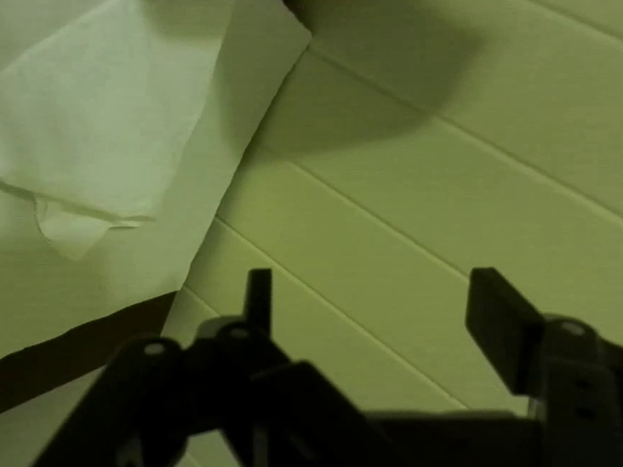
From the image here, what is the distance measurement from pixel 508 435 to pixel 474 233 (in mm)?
287

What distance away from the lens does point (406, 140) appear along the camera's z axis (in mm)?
377

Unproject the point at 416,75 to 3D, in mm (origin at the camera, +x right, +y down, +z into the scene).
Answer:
(71, -109, 365)

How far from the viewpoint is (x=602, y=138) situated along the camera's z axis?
0.32 metres

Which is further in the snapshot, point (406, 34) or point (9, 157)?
point (406, 34)

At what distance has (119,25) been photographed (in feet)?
0.85

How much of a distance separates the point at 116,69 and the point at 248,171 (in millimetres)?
179

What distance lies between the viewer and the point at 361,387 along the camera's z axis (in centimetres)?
43.3

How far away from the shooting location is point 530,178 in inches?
13.60

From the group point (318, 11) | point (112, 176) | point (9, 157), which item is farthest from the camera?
point (318, 11)

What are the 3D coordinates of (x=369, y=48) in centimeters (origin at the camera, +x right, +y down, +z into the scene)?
(4.1, -13.3, 37.7)

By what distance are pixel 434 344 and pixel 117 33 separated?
29.8cm

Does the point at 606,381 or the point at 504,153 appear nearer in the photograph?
the point at 606,381

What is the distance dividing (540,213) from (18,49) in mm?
311

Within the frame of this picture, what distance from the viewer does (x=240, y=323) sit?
124 millimetres

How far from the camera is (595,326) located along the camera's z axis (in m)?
0.34

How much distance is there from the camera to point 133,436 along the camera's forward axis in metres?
0.09

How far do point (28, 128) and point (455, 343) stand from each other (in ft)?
1.02

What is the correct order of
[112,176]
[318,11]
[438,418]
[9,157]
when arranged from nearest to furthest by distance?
[438,418], [9,157], [112,176], [318,11]

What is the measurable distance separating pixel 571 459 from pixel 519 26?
0.31m

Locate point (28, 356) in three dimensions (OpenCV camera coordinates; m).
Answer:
(-0.202, 0.088, 0.363)

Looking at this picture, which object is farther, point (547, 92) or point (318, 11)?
point (318, 11)

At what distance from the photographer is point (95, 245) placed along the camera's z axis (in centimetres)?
34.7
